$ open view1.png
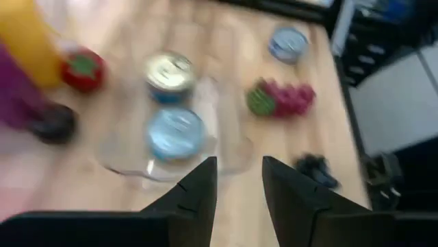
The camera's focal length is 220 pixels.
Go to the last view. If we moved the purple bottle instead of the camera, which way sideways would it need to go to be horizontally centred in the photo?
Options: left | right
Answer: right
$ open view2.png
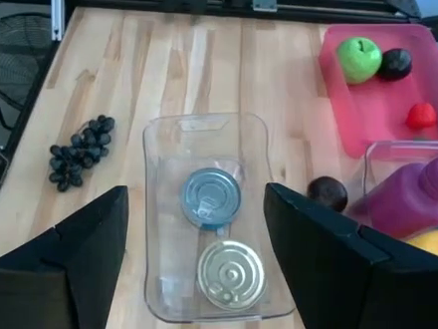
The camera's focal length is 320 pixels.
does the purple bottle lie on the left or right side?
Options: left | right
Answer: right
